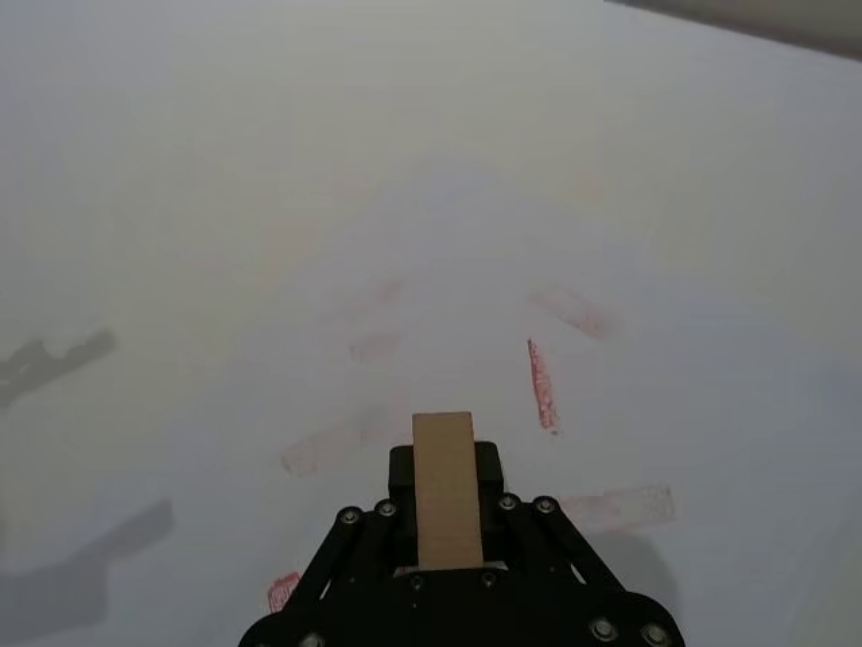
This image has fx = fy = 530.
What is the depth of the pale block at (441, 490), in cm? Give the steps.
True size ~ 1.7 cm
Edges: (416, 492), (477, 489)
Apparent size = sqrt((477 - 416)**2 + (492 - 489)**2) = 61 px
Depth = focal length * true size / apparent size = 530 * 1.7 / 61 = 14.8 cm
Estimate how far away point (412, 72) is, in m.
0.29
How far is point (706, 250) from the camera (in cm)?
21.8
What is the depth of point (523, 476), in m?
0.19
